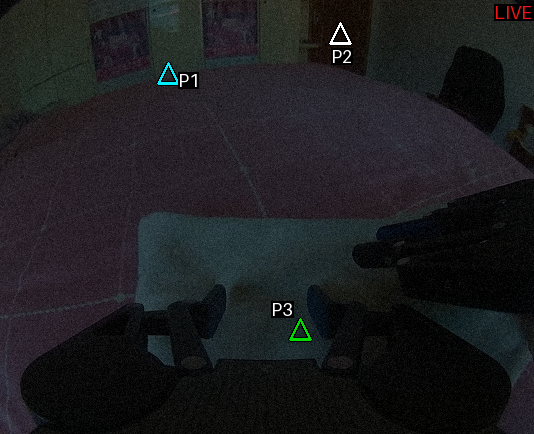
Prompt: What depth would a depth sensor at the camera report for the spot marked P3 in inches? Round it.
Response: 6

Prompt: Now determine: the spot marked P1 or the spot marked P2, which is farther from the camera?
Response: spot marked P2

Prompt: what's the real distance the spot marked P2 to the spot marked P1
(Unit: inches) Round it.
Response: 74

